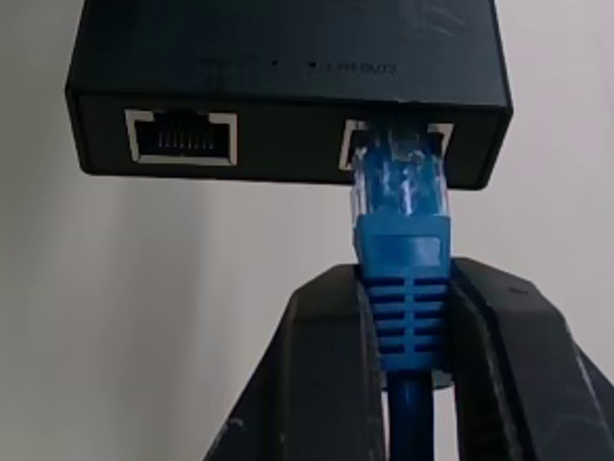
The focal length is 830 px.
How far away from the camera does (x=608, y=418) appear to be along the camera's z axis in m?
0.07

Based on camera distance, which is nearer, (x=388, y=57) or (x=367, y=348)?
(x=367, y=348)

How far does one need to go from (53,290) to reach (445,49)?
138 millimetres

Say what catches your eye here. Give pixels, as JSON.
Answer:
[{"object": "blue Ethernet cable", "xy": [405, 235]}]

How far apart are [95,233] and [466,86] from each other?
14.5 cm

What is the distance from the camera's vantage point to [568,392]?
7.0 cm

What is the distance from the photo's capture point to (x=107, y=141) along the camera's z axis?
12.6 cm

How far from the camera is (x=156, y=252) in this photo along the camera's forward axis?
247 mm

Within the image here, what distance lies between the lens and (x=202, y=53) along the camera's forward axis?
124 millimetres

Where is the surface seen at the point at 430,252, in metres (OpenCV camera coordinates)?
(0.014, 0.002, 0.095)

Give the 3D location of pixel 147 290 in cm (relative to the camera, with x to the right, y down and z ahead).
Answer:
(-4.6, 1.7, 24.0)

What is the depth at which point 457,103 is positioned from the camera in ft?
0.40

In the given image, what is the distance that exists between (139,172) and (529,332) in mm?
74

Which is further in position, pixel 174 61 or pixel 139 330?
pixel 139 330

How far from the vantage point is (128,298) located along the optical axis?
23.5 centimetres

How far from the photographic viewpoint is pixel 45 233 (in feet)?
0.76
